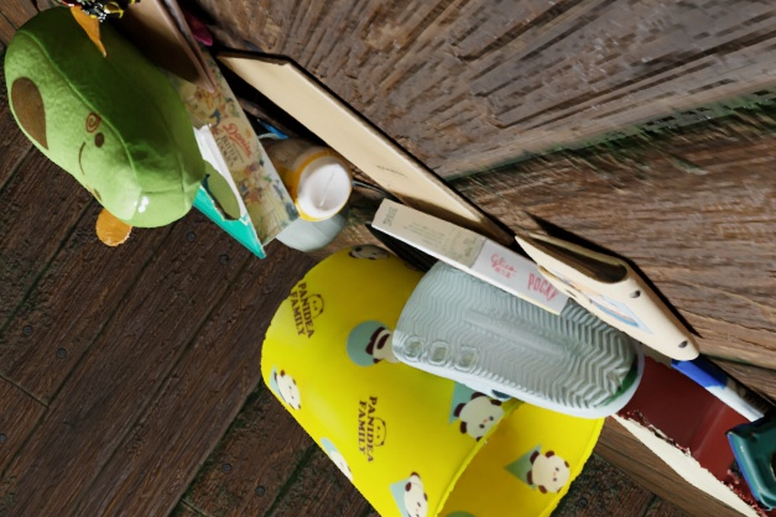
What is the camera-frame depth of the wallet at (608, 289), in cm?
68.7
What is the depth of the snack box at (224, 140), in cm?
92.1
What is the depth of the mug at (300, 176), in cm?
107.2
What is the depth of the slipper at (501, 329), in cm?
88.6
